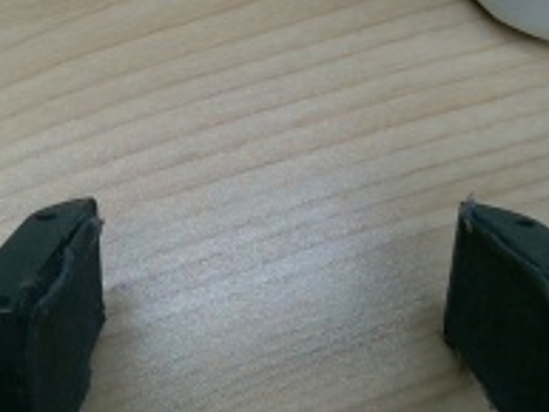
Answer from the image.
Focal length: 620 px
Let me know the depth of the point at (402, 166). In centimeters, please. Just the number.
12.6
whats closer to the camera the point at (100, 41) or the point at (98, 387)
point at (98, 387)
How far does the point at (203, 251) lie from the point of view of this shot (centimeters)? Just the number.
11.3
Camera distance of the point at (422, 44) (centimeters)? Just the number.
14.4
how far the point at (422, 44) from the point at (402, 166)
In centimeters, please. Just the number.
3.5
